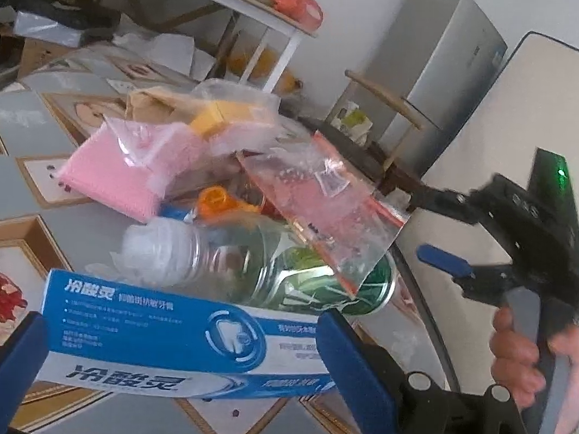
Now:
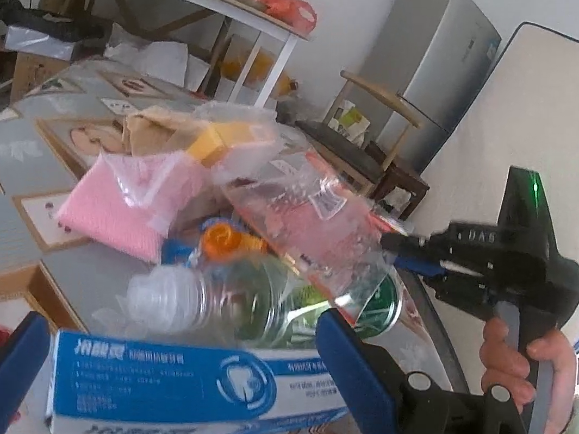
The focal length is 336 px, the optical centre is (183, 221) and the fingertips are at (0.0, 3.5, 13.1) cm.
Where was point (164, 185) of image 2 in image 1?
[163, 149]
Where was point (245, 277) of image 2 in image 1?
[239, 237]
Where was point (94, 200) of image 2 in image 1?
[95, 160]
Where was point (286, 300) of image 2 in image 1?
[278, 259]
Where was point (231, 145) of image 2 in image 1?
[231, 121]
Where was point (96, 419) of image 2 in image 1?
[81, 357]
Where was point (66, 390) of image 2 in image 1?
[53, 325]
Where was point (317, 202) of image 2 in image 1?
[322, 180]
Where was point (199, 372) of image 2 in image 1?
[188, 320]
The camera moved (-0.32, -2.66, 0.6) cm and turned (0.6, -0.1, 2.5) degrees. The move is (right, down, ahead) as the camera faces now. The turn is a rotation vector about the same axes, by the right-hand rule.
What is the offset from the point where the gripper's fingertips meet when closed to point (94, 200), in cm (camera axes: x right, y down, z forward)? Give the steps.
Match in image 1: (95, 160)
Lens distortion: small
With the camera's turn undone = (95, 160) rotated by (-0.6, 0.1, -2.5) degrees = (93, 168)
Disparity in y = 168 − 200 = -32 px
Pixels from centre = 168 − 221 = -53 px
Depth = (focal length × move down − pixels from centre × move ahead) ÷ disparity = (336 × (-2.66) − (-53) × 0.6) ÷ (-32) = (-893.76 − (-31.8)) ÷ (-32) = -861.96 ÷ (-32) = 26.9 cm
Right of the camera ≈ -7.3 cm
Down from the camera ≈ -1.8 cm
From the fingertips = (right, down, depth) − fingertips = (-7.3, -1.8, 26.9) − (0.0, 3.5, 13.1) = (-7.3, -5.3, 13.8) cm
If I closed now, would that point be between the fingertips? no
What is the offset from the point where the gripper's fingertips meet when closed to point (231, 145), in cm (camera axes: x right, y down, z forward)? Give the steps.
Match in image 1: (231, 121)
Lens distortion: too large to triangulate
Estimated depth ≈ 35.6 cm
Right of the camera ≈ 5.2 cm
Down from the camera ≈ -8.4 cm
From the fingertips = (right, down, depth) − fingertips = (5.2, -8.4, 35.6) − (0.0, 3.5, 13.1) = (5.2, -11.9, 22.5) cm
If I closed now, would that point be between the fingertips? no
